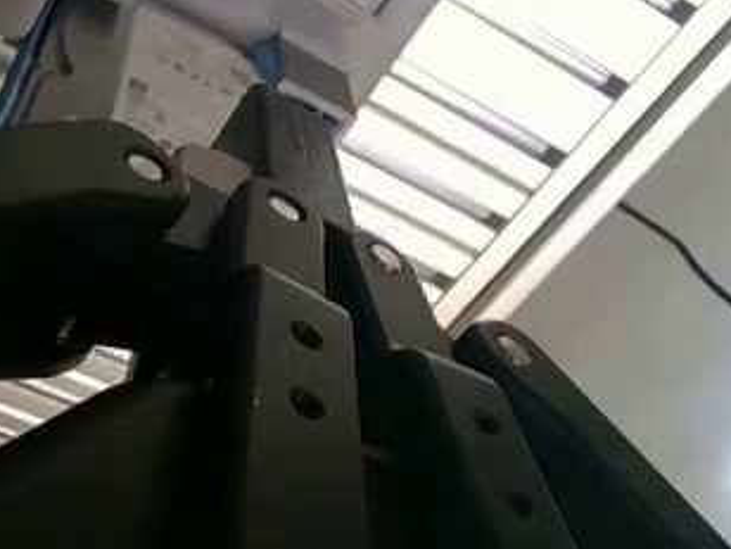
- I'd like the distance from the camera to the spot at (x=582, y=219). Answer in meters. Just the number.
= 0.436
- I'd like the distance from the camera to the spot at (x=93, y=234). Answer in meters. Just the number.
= 0.096
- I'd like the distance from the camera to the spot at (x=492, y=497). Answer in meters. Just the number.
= 0.084
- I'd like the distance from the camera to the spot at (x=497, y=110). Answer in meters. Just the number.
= 0.399
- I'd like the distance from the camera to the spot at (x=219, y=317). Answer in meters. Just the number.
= 0.097
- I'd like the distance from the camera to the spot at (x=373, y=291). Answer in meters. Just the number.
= 0.115
